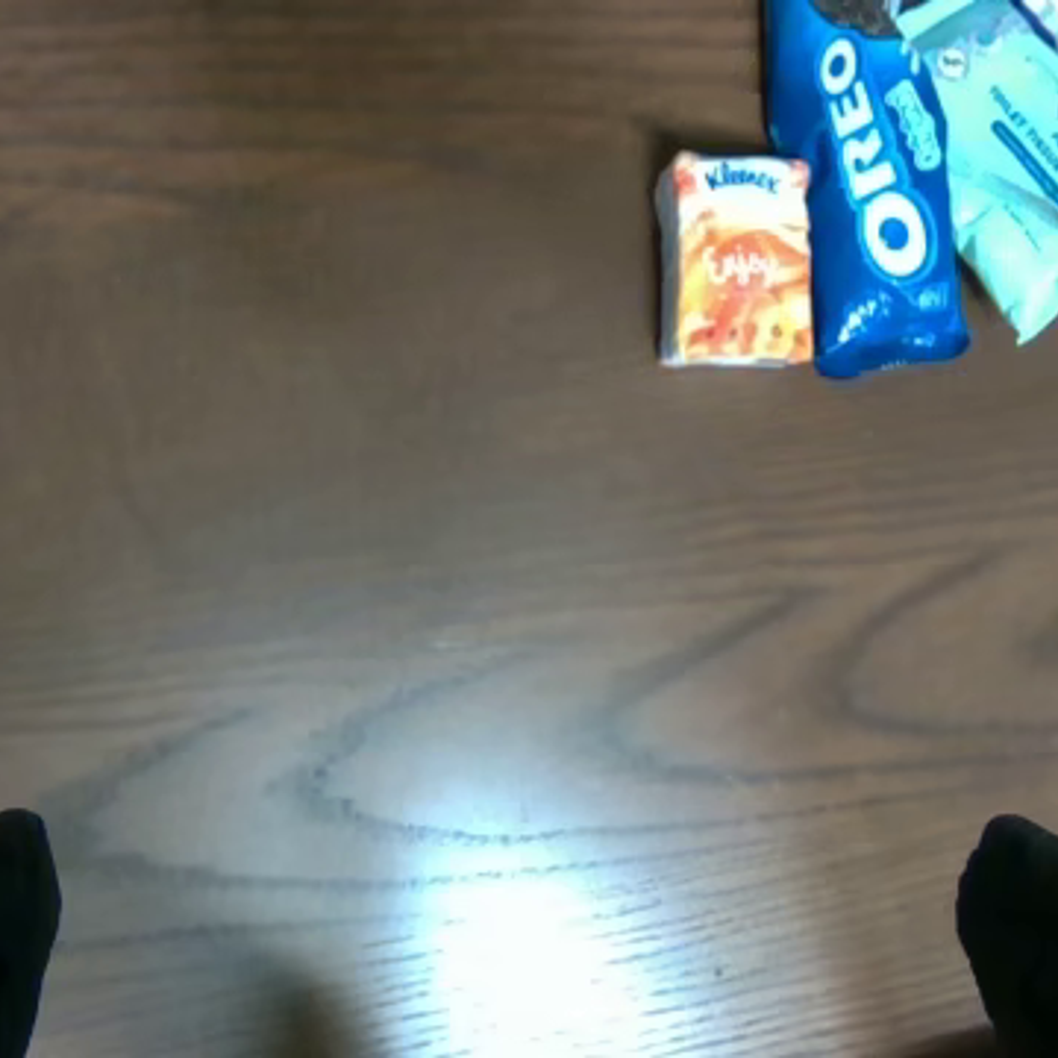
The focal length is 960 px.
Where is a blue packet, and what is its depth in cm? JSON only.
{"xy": [853, 104], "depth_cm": 33.9}
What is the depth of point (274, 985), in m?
0.357
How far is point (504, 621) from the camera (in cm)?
36.3
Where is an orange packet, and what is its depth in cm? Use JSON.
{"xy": [736, 216], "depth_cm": 33.5}
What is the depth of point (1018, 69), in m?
0.348
